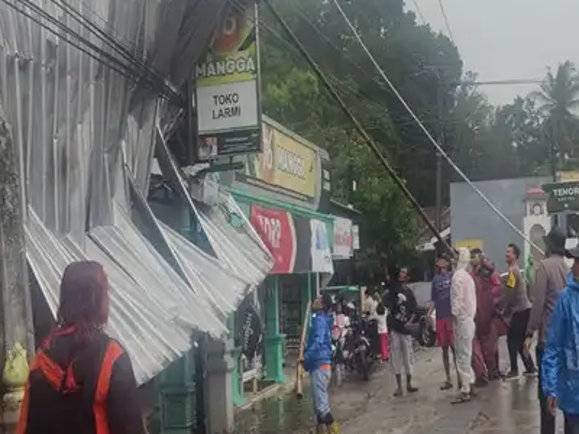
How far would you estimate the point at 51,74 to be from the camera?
736 centimetres

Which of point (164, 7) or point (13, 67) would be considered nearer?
point (13, 67)

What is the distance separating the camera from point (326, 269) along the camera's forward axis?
51.7ft

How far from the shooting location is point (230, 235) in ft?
33.0

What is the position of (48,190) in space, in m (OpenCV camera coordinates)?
(-1.89, -0.21, 7.07)

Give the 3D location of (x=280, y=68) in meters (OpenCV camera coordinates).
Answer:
(-0.36, -5.95, 35.36)

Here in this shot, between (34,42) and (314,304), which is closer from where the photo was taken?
(34,42)

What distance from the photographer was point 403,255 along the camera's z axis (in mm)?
31582

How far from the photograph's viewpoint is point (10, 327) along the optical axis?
557 centimetres

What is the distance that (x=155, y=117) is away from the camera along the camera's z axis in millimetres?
8755

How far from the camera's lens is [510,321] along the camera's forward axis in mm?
11942

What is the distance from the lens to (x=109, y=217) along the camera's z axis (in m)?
7.86

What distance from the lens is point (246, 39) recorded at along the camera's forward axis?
9.21 m

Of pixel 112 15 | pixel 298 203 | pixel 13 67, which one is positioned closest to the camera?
pixel 13 67

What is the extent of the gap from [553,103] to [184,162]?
139 ft

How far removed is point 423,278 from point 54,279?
3344cm

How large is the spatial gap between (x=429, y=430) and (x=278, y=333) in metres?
5.44

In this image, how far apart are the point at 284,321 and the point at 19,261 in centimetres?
1364

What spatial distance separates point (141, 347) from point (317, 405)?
3.46 m

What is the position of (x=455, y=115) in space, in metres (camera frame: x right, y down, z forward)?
(8.46, -5.21, 44.29)

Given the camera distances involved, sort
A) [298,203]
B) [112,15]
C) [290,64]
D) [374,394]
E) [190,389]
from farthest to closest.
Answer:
1. [290,64]
2. [298,203]
3. [374,394]
4. [190,389]
5. [112,15]

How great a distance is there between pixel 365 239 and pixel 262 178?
18.1m
